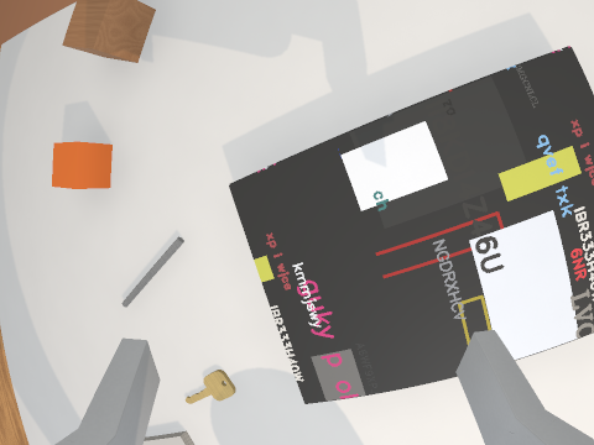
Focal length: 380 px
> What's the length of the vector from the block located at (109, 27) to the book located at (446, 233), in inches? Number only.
8.9
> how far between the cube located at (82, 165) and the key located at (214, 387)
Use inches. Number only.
6.8
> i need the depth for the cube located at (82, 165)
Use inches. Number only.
8.7
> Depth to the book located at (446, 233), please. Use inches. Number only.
5.9
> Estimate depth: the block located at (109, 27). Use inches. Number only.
7.7
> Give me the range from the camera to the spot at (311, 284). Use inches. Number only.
6.9
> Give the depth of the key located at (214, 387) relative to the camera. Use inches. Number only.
8.8
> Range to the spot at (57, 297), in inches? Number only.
11.4
